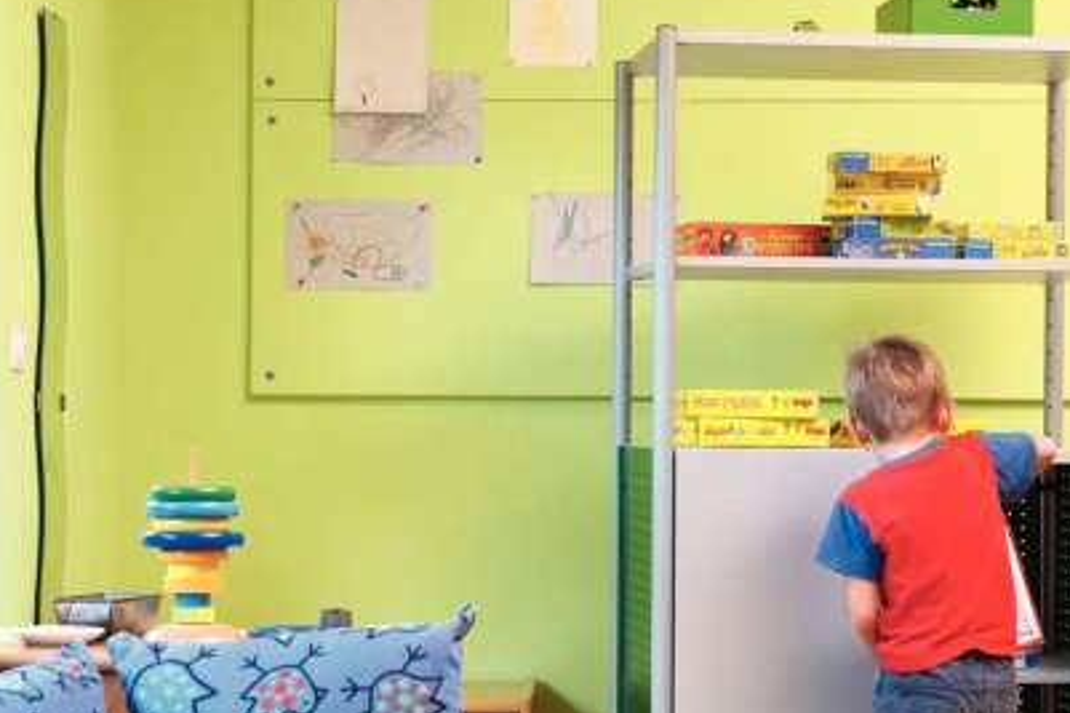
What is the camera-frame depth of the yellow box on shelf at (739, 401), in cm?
382.8
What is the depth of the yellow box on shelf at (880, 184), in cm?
386.3
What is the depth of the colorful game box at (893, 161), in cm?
384.8
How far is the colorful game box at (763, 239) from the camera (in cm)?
383.4
